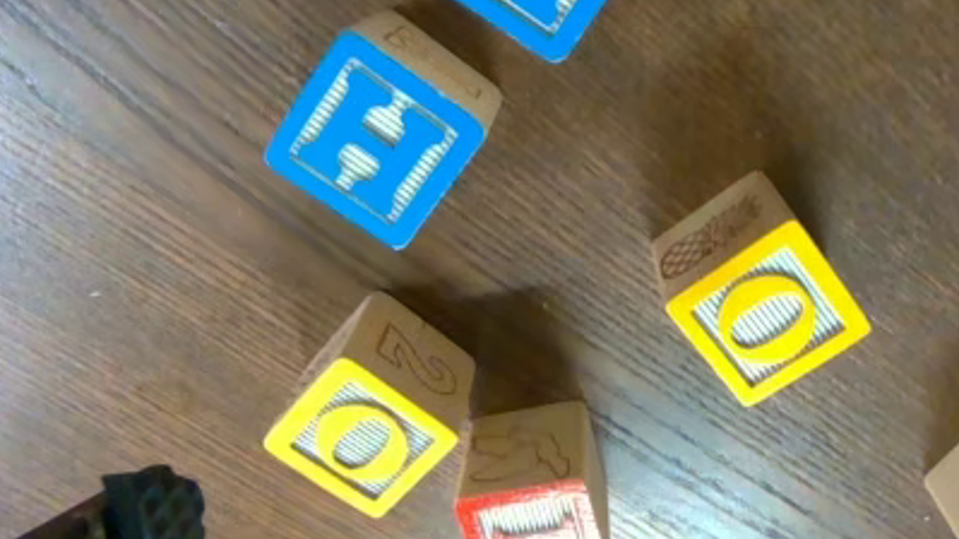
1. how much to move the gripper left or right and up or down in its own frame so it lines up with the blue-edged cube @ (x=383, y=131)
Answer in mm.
left 35, then up 27
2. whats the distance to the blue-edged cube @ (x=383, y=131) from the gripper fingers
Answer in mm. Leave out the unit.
74
